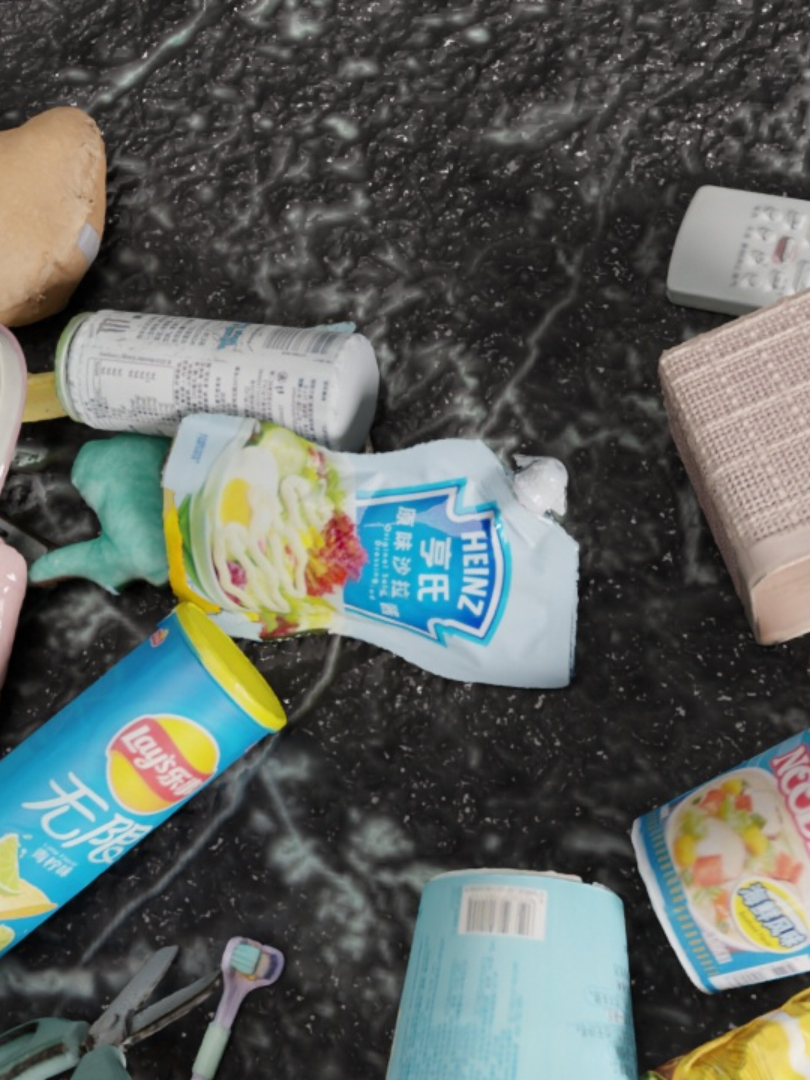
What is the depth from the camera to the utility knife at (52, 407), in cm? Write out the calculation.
Opposite edges: (22, 420), (355, 323)
Physical size across the line of sight: about 17.8 cm
Size in pixels = sqrt((355 - 22)^2 + (420 - 323)^2) = 347 px
Focal length: about 1380 px
Depth = focal length * physical size / size in pixels = 1380 * 17.8 / 347 = 70.8 cm
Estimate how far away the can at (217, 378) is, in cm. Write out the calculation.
Opposite edges: (56, 364), (379, 389)
Physical size across the line of sight: about 15.3 cm
Size in pixels = sqrt((379 - 56)^2 + (389 - 364)^2) = 324 px
Depth = focal length * physical size / size in pixels = 1380 * 15.3 / 324 = 65.2 cm
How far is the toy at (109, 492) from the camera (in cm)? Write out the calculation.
Opposite edges: (114, 435), (113, 592)
Physical size across the line of sight: about 7.7 cm
Size in pixels = sqrt((114 - 113)^2 + (592 - 435)^2) = 157 px
Depth = focal length * physical size / size in pixels = 1380 * 7.7 / 157 = 67.7 cm
